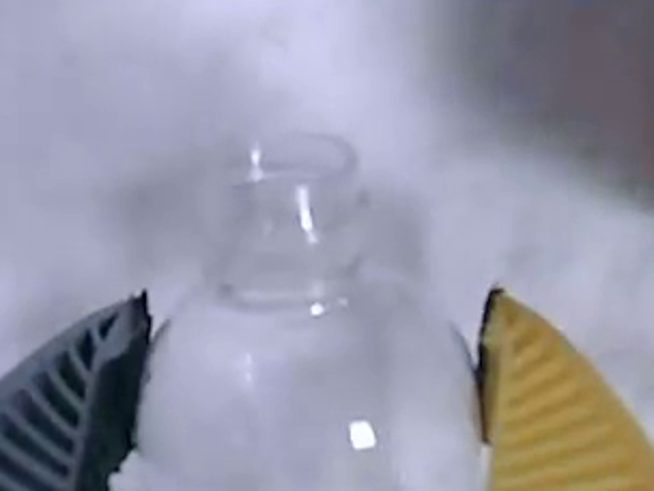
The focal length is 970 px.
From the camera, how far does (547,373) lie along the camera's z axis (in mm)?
114

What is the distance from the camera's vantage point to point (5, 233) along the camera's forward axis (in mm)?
126

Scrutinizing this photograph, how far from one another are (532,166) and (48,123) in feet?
0.204

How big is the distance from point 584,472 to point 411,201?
4.1cm

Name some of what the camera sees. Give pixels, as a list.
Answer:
- uncapped bottle (291, 440)

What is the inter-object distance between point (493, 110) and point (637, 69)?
1.8 cm

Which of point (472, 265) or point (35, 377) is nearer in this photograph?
point (35, 377)

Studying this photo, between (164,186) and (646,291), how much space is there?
0.219ft

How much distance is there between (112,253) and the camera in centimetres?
12.8

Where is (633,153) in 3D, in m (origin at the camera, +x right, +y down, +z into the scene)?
(0.039, -0.012, 0.127)

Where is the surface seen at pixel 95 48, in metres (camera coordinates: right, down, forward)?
(-0.028, -0.024, 0.116)

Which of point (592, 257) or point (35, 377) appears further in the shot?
point (592, 257)

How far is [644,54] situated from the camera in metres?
0.122

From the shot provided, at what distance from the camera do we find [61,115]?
0.120 m

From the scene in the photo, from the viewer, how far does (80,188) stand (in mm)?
124

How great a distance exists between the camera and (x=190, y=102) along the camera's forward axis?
0.120 metres

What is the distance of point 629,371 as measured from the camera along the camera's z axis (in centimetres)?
14.1
